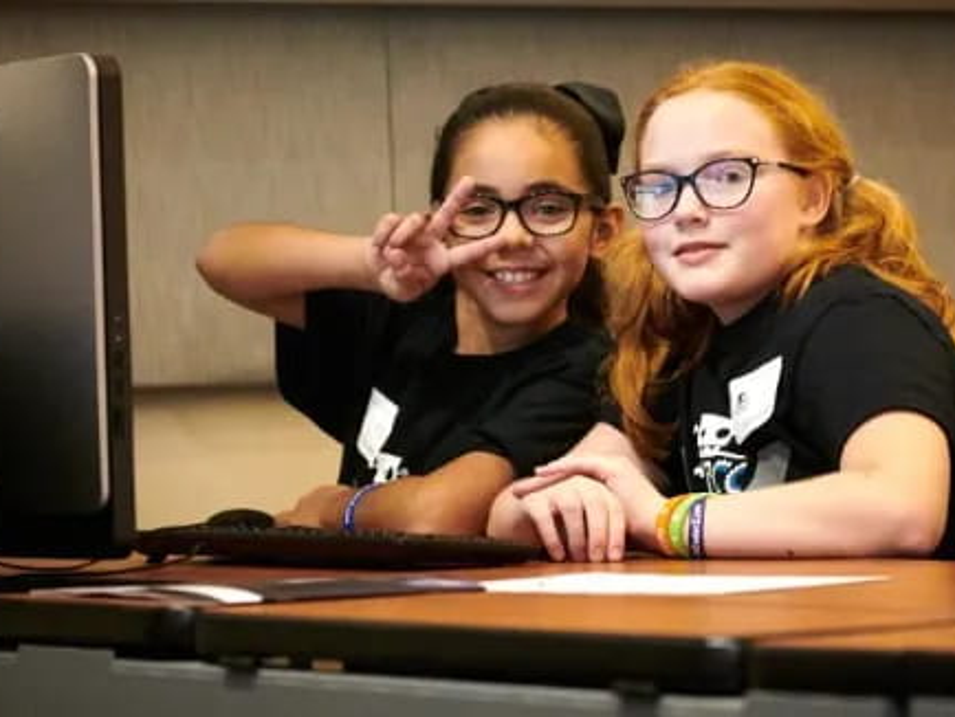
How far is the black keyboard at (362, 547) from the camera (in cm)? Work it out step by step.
Endpoints: (136, 539), (540, 557)
True size: about 32.8 cm
Size in pixels = sqrt((540 - 136)^2 + (557 - 539)^2) = 404 px
Focal length: about 3780 px
Depth = focal length * true size / size in pixels = 3780 * 32.8 / 404 = 306.9 cm
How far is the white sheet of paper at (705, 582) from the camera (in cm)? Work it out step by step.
Endpoints: (478, 582), (866, 582)
True size: about 28.6 cm
Size in pixels = 866 - 478 = 388 px
Depth = focal length * true size / size in pixels = 3780 * 28.6 / 388 = 278.6 cm
